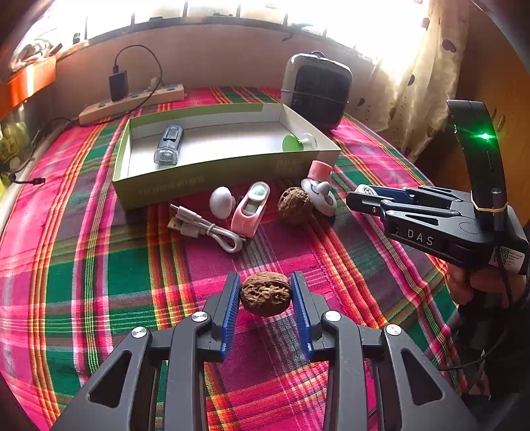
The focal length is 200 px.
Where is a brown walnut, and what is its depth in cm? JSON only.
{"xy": [265, 293], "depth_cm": 10.4}
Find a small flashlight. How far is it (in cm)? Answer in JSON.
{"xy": [168, 149], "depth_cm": 18.8}
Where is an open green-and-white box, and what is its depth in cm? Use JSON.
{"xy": [212, 180], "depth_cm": 17.7}
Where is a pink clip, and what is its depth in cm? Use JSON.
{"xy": [251, 209], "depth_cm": 15.8}
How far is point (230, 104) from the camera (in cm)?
25.8
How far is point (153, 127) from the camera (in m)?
0.229
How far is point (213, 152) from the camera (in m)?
0.228
